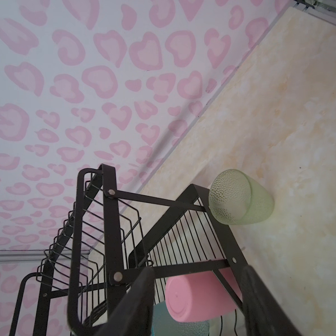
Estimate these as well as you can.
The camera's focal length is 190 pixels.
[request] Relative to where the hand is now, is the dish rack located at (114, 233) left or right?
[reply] left
